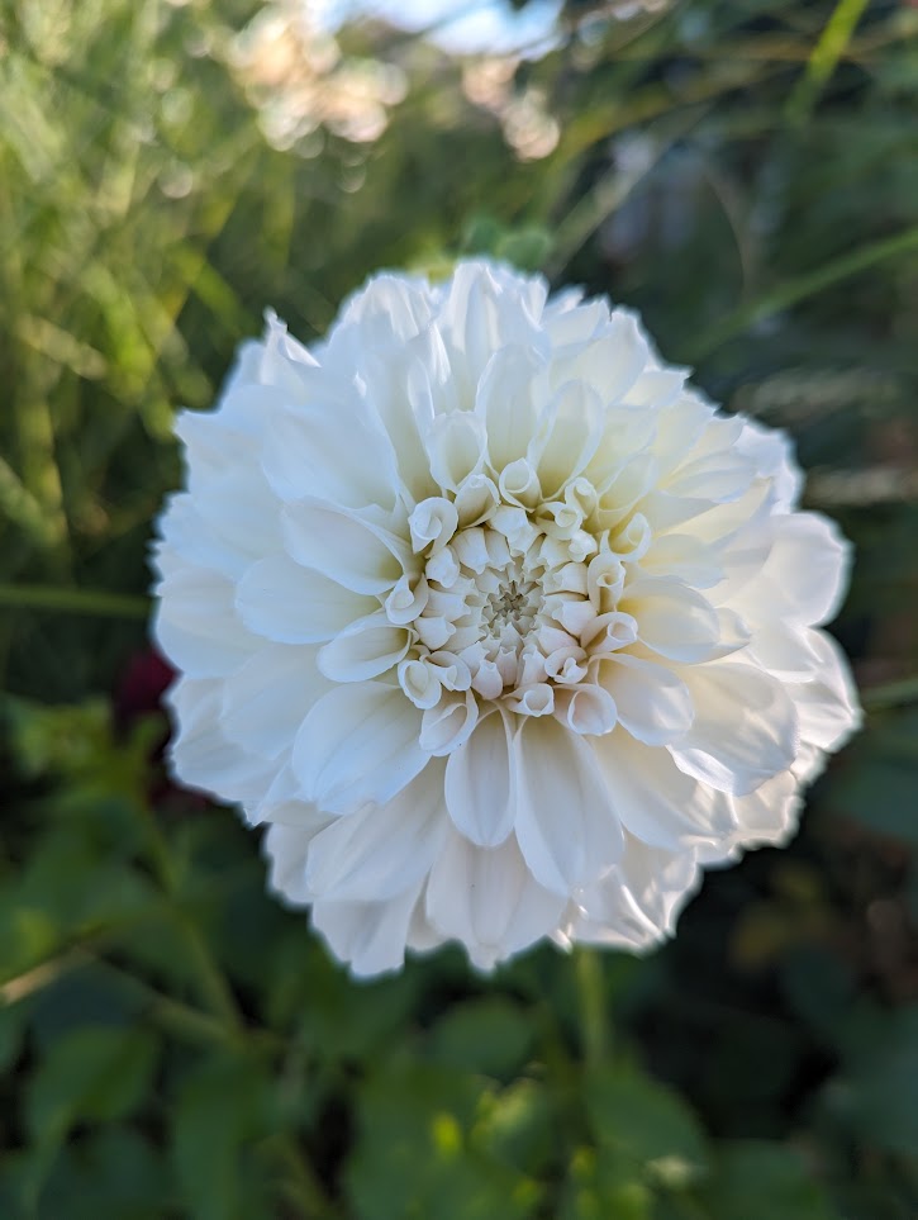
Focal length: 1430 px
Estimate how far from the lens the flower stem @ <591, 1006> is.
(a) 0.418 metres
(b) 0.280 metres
(b) 0.280 metres
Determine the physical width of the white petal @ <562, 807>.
0.013 metres
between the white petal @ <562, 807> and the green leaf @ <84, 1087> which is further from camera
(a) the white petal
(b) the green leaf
(b) the green leaf
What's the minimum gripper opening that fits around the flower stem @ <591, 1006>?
0.005 metres
